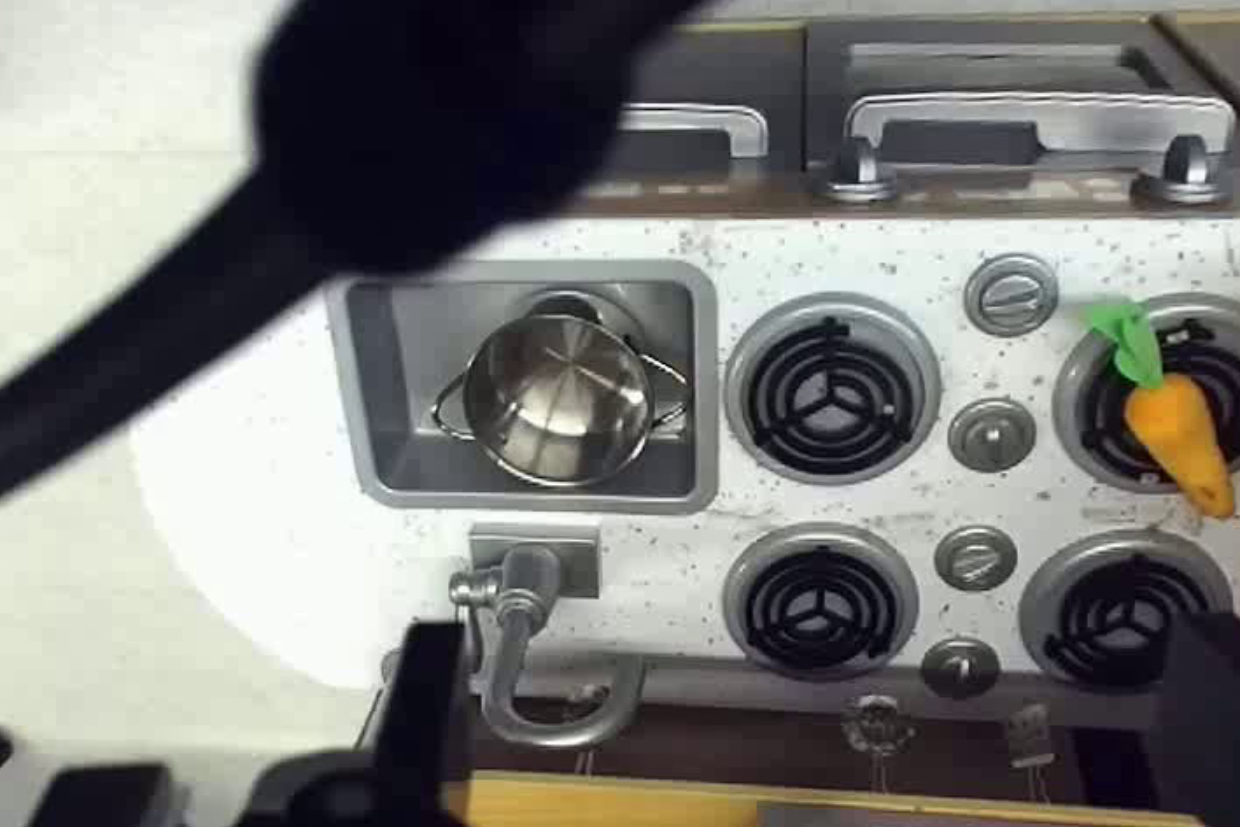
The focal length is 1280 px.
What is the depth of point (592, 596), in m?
0.924
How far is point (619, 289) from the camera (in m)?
0.801
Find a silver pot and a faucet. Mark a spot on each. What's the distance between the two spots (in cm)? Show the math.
Silver pot: at (557, 403), depth ≈ 83.1 cm
Faucet: at (480, 582), depth ≈ 93.3 cm
Difference in the image plane ≈ 13.5 cm
Depth difference = 93.3 - 83.1 = 10.2 cm
Distance = sqrt(difference in the image plane^2 + depth difference^2) = sqrt(13.5^2 + 10.2^2) = 16.9 cm
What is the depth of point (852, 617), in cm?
89.6
